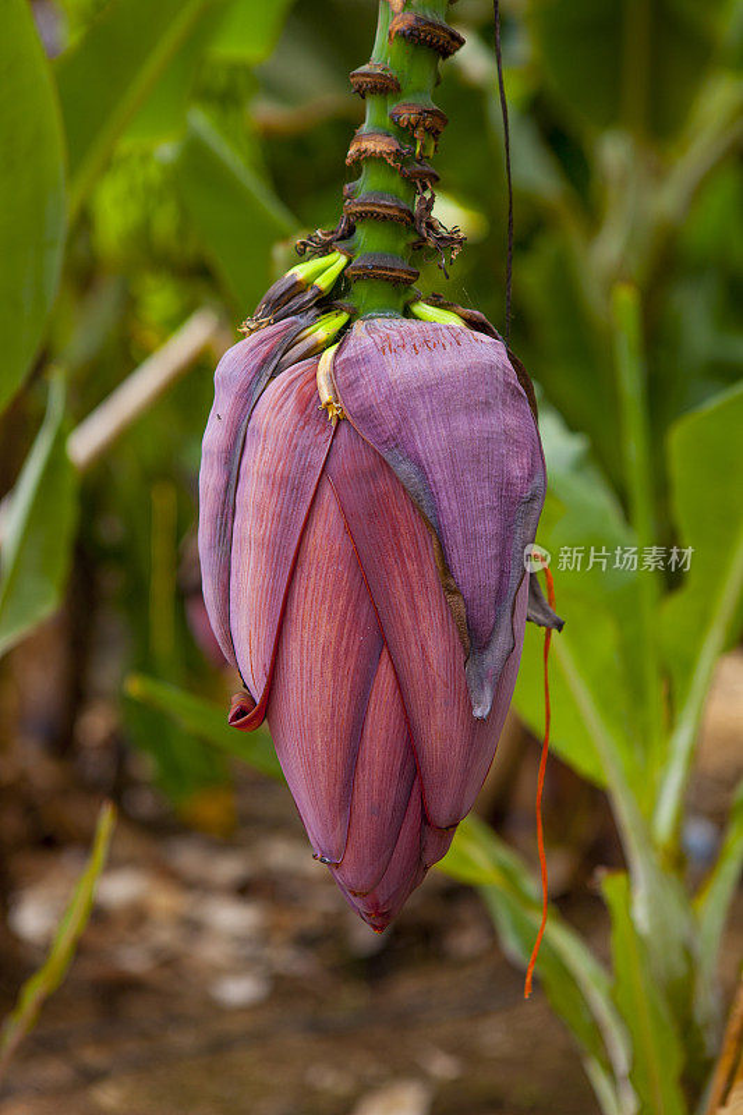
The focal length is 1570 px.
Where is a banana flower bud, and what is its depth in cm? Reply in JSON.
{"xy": [375, 574], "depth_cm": 59.7}
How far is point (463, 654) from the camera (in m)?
0.592
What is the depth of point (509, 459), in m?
0.592
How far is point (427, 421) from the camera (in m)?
0.583
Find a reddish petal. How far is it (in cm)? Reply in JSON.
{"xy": [421, 629], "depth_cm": 59.4}
